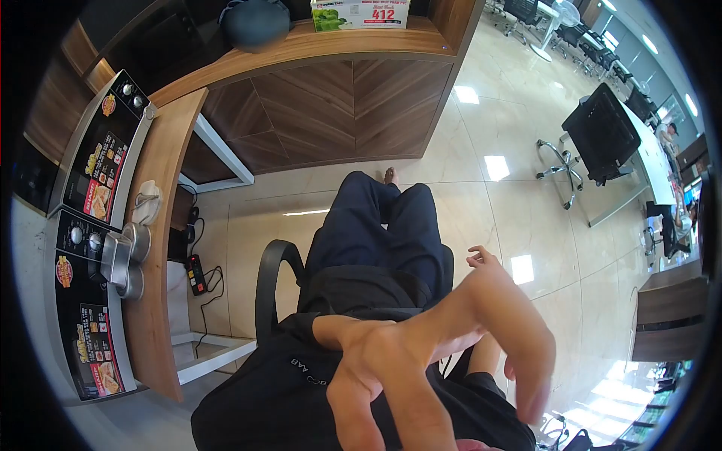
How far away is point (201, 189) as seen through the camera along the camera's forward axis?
4.096 ft

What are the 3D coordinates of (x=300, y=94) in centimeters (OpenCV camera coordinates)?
(-25.3, -50.5, 76.8)

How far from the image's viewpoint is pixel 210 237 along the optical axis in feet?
3.903

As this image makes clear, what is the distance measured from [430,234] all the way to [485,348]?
0.339m

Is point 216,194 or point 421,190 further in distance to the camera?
point 216,194

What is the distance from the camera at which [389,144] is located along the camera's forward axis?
46.00 inches

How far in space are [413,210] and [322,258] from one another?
0.965 ft

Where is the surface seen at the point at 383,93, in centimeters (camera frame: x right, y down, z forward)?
(7.1, -52.4, 81.7)

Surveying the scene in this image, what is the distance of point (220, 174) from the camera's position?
117.5 cm

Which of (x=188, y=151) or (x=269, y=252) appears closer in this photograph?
(x=269, y=252)

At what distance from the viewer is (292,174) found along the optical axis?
1341mm

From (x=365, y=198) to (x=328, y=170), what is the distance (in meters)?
0.726

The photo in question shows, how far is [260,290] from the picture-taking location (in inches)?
18.85

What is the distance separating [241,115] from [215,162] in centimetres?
49.4

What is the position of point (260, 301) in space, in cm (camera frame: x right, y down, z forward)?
(-24.4, 17.9, 47.4)

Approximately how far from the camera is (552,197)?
1.250 metres

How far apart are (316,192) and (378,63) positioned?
78.7cm

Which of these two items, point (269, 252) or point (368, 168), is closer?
point (269, 252)

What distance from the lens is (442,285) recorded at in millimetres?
596

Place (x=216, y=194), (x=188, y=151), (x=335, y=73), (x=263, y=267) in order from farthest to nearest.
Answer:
(x=216, y=194)
(x=188, y=151)
(x=335, y=73)
(x=263, y=267)

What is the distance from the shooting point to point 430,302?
1.768 ft

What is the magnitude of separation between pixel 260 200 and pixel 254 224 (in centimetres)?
16.2

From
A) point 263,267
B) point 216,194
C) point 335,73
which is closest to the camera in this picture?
point 263,267
